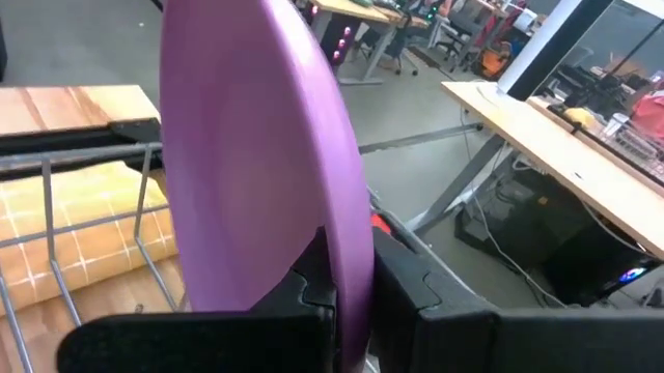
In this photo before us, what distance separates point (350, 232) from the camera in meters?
0.071

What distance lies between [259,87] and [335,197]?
98 millimetres

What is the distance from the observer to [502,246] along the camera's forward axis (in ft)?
6.440

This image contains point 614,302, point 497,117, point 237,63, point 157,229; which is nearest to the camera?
point 237,63

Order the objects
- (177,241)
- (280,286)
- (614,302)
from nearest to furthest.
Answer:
(280,286) < (177,241) < (614,302)

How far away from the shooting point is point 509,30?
4766 mm

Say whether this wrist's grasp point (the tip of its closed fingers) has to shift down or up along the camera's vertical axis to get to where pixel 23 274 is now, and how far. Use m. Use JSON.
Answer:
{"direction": "down", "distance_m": 0.054}

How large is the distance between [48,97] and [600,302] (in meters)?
2.608

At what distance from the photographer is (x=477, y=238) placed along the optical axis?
1998 mm

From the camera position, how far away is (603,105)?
6.662ft

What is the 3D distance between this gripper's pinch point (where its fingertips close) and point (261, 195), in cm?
8.0

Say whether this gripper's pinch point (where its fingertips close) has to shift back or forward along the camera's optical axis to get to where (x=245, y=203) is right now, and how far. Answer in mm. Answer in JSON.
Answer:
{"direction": "forward", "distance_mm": 79}

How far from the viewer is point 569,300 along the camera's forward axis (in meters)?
1.946

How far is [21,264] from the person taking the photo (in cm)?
26.6

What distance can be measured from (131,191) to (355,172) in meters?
0.350

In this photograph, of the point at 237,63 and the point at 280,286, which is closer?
the point at 280,286

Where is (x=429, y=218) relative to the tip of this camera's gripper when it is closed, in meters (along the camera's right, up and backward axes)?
(0.565, -0.189, -1.858)

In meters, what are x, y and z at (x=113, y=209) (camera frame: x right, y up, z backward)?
(-0.212, -0.027, -0.329)

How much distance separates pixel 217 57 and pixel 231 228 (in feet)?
0.312

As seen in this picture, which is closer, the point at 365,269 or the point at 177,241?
the point at 365,269

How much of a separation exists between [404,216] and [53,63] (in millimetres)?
2085

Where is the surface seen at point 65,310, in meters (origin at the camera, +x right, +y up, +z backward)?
(-0.226, -0.110, -0.286)

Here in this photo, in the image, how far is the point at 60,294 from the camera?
0.289 metres

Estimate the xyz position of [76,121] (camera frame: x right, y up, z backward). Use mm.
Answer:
(-328, 78, -433)

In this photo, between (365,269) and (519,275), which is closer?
(365,269)

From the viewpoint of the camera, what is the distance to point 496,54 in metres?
4.931

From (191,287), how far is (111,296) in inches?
6.39
